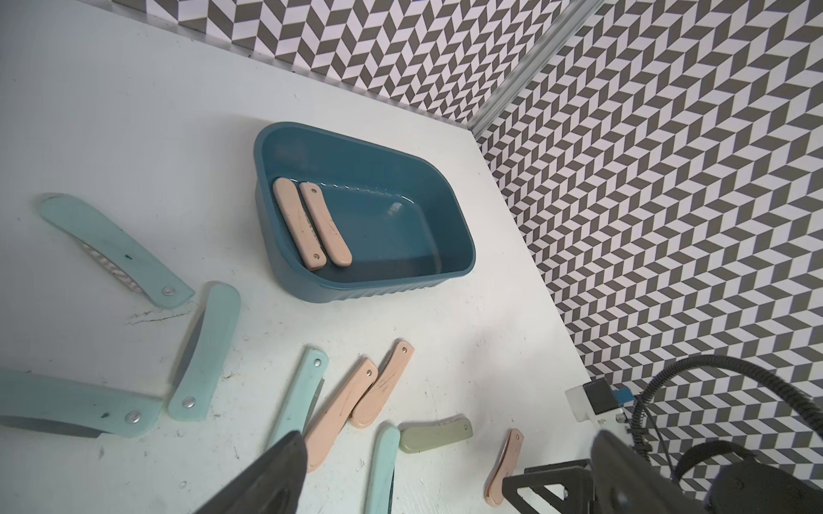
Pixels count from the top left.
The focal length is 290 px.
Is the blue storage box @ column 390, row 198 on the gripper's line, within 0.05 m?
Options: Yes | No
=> No
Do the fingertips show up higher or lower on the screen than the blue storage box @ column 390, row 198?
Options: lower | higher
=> lower
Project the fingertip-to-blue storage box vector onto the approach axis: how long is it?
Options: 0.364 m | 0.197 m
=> 0.364 m
